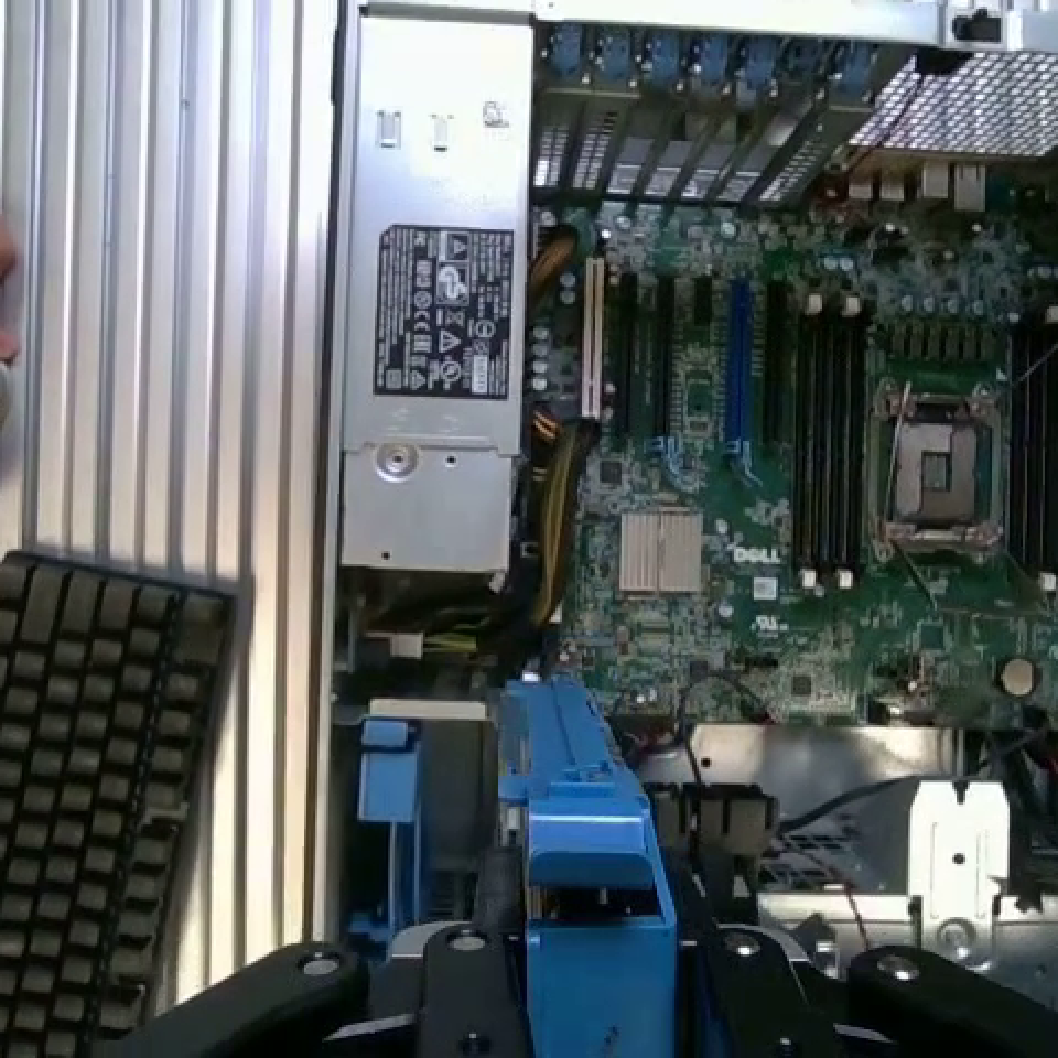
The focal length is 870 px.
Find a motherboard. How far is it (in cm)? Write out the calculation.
Pixel: (836, 530)
Endpoints: (808, 210), (808, 721)
Apparent size = 721 - 210 = 511 px
Physical size ≈ 28.6 cm
Distance = focal length · physical size / apparent size = 870 · 28.6 / 511 = 48.7 cm
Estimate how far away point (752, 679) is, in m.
0.48
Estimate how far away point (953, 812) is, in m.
0.40
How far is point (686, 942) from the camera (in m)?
0.10
